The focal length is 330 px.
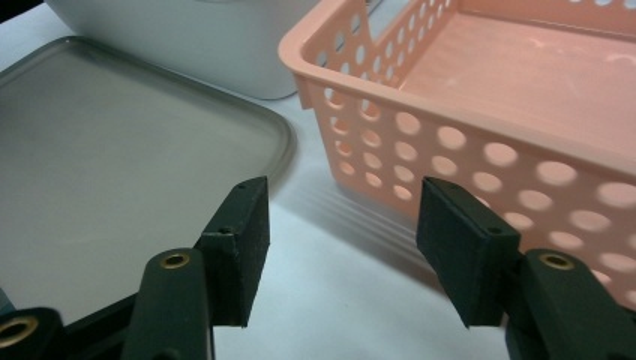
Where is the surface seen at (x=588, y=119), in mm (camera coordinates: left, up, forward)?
(-154, 35, 182)

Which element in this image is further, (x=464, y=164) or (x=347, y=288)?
(x=347, y=288)

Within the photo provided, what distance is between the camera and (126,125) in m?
0.243

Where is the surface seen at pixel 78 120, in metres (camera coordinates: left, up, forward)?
(0.187, 0.048, 0.255)

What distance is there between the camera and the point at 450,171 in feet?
0.383

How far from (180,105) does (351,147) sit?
16.0 cm

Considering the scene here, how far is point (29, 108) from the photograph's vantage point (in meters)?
0.274

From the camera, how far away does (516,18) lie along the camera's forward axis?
24.0cm

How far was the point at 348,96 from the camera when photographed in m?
0.118

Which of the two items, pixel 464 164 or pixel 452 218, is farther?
pixel 464 164

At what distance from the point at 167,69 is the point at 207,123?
0.264 feet

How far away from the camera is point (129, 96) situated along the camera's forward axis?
0.263 meters

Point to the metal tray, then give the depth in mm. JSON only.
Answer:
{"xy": [113, 150], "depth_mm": 228}

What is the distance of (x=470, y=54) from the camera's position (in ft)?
0.748

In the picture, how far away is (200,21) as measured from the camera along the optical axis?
0.625 feet

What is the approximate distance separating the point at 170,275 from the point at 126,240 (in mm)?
145

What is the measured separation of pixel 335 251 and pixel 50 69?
331mm

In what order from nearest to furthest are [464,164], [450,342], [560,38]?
1. [464,164]
2. [450,342]
3. [560,38]
